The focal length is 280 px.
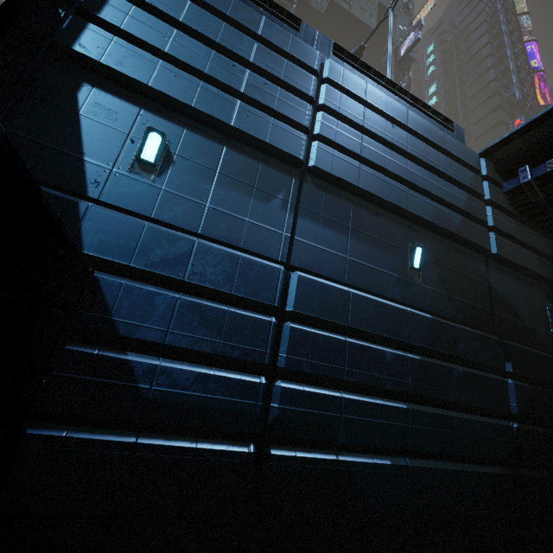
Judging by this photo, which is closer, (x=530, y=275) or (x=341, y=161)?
(x=341, y=161)

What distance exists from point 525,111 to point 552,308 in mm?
54606

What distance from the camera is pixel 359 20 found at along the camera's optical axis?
30.3 metres

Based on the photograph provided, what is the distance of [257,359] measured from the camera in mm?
4266

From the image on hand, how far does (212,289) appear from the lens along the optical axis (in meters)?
4.29

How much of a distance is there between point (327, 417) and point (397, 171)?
5.93 m

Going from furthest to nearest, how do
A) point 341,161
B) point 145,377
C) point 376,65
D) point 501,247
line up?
point 376,65, point 501,247, point 341,161, point 145,377

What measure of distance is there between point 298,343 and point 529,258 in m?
8.45

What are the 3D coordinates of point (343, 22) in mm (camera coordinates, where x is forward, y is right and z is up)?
(30781, 7455, 28232)

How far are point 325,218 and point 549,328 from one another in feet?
26.3

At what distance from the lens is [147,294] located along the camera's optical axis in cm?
388

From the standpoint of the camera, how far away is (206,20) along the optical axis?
5719 millimetres

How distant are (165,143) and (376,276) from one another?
191 inches

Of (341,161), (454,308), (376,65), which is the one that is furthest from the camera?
(376,65)

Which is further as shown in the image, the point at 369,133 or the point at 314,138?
the point at 369,133

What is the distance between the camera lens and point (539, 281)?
8680 millimetres

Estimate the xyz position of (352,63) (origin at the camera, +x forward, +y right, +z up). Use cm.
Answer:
(805, 223, 620)

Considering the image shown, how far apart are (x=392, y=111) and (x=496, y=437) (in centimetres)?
829

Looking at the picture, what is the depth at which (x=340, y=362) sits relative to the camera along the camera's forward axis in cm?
484

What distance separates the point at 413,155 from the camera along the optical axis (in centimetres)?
745

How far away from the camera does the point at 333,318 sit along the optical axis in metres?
5.03

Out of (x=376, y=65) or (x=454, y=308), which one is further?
(x=376, y=65)

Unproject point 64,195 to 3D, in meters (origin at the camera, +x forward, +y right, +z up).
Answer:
(3.83, -2.94, 1.12)
